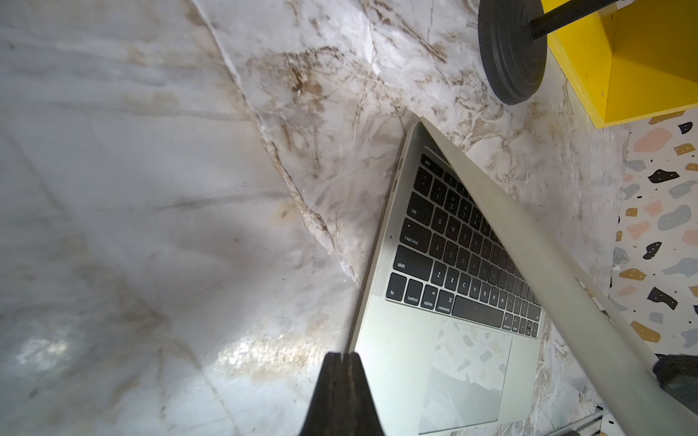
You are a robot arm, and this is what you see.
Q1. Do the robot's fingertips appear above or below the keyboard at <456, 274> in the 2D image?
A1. Below

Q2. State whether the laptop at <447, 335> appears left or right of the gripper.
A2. Right

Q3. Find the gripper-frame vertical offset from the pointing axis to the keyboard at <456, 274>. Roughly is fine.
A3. 4 centimeters down

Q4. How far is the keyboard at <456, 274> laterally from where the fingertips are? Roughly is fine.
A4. 10 centimeters right

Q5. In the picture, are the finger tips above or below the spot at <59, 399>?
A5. Above

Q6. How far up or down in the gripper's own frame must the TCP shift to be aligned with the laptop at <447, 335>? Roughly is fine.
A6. 8 centimeters down

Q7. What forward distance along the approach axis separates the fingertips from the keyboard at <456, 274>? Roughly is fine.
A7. 11 centimeters

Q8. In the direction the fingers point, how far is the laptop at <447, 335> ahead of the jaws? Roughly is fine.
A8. 8 centimeters

